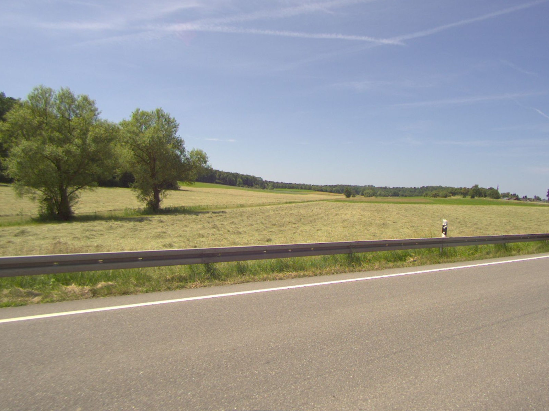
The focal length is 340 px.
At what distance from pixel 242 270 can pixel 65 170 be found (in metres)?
32.0

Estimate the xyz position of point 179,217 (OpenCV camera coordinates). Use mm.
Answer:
(-10127, 1232, 35746)

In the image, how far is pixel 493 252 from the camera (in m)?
12.1

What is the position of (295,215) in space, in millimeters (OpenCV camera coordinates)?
(2937, 1341, 47404)

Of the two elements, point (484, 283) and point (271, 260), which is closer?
point (484, 283)

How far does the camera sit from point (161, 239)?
2036 centimetres

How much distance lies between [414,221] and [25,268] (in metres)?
48.6

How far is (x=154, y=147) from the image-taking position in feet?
147

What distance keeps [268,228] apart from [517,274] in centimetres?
2328

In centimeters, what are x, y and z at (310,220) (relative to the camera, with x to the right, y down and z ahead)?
(459, 185, 4393)

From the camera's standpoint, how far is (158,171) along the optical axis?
45638 millimetres

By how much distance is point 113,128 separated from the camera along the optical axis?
105 ft

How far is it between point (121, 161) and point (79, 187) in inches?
201

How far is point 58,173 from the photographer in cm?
3140

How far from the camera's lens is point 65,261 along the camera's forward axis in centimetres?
555

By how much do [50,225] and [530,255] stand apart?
91.6 ft

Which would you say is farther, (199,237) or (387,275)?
(199,237)

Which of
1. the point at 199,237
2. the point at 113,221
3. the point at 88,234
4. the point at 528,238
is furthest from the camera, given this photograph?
the point at 113,221

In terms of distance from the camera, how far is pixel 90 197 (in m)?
67.9

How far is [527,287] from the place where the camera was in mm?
6858

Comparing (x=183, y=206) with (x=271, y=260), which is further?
(x=183, y=206)

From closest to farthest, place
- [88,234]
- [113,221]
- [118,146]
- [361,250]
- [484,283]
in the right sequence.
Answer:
[484,283] < [361,250] < [88,234] < [113,221] < [118,146]

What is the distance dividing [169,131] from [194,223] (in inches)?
889
